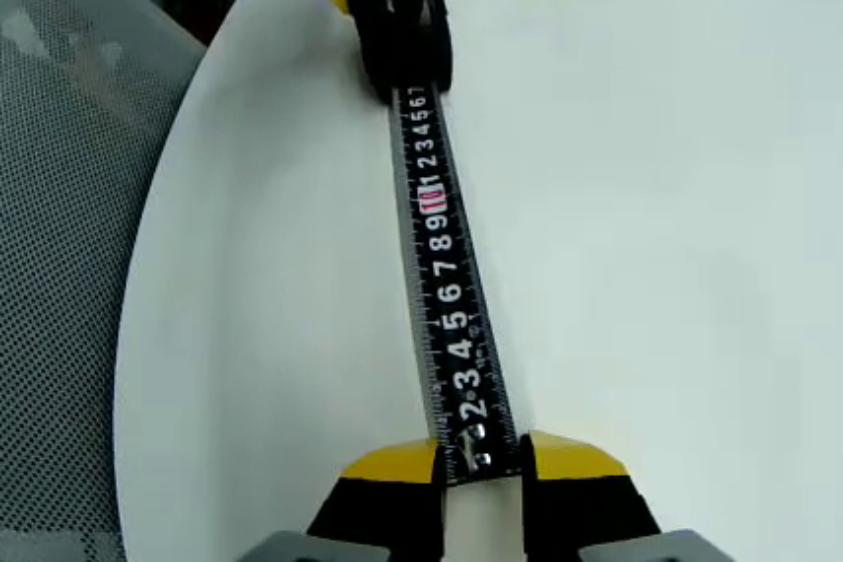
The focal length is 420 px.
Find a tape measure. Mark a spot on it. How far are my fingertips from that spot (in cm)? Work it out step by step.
Where the fingertips would meet: at (486, 435), depth ≈ 12.5 cm
Tape measure: at (471, 422), depth ≈ 12.2 cm
Forward = object depth - fingertip depth = 12.2 - 12.5 = -0.3 cm
Right of the fingertips ≈ -0.5 cm
Down from the fingertips ≈ -0.6 cm
Total distance = √(forward² + right² + down²) = √((-0.3)² + (-0.5)² + (-0.6)²) = 0.8 cm
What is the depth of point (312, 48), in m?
0.25
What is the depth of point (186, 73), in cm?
27.0
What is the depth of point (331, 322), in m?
0.15
